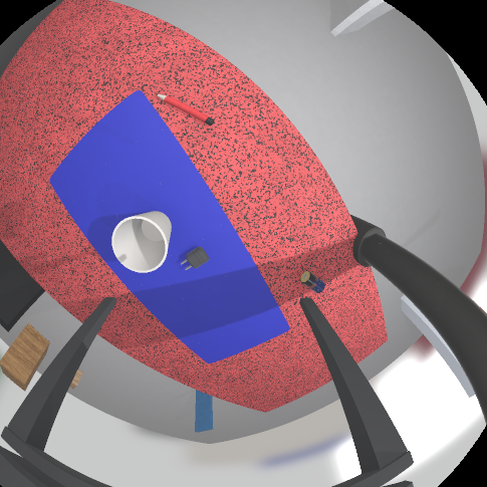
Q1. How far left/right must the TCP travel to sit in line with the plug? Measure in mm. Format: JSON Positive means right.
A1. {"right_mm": -30}

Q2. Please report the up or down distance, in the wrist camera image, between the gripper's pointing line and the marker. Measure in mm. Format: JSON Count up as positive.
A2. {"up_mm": 169}

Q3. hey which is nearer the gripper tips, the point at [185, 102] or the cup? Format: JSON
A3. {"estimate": "cup"}

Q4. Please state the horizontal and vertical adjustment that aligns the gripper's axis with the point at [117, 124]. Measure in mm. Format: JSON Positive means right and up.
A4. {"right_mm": -151, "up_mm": 165}

